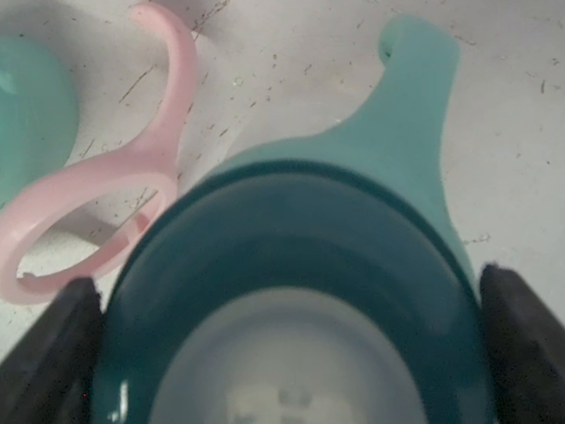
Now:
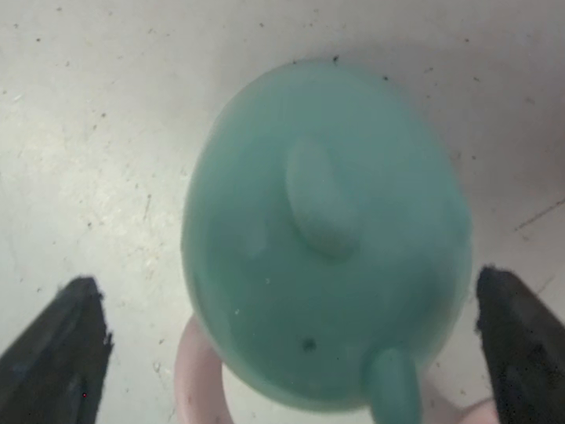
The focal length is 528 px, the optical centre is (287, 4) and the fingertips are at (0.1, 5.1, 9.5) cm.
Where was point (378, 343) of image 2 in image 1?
out of view
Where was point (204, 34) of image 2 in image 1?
out of view
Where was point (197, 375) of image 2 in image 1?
out of view
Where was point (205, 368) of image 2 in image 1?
out of view
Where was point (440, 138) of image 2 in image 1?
[62, 60]
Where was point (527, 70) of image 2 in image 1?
[101, 5]
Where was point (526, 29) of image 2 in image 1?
out of view
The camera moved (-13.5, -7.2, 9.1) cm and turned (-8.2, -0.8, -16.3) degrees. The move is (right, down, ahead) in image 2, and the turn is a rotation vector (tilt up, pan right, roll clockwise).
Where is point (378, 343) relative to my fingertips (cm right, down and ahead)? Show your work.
Same point in image 1: out of view, so can't triangulate
Depth ≈ 9.4 cm
Right of the camera ≈ 1.6 cm
Down from the camera ≈ 5.7 cm
Offset = (right, down, depth) - fingertips = (1.6, 5.7, 9.4) - (0.1, 5.1, 9.5) = (1.5, 0.6, -0.1) cm
Would closing now pinch that exact spot? yes
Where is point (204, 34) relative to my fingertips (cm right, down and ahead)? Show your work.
Same point in image 1: out of view, so can't triangulate
Depth ≈ 14.4 cm
Right of the camera = (x - centre x) · depth / focal length = (204 - 287) · 14.4 / 528 = -2.3 cm
Down from the camera = (y - centre y) · depth / focal length = (34 - 4) · 14.4 / 528 = 0.8 cm
Offset = (right, down, depth) - fingertips = (-2.3, 0.8, 14.4) - (0.1, 5.1, 9.5) = (-2.4, -4.3, 4.9) cm
Would closing now pinch that exact spot? no
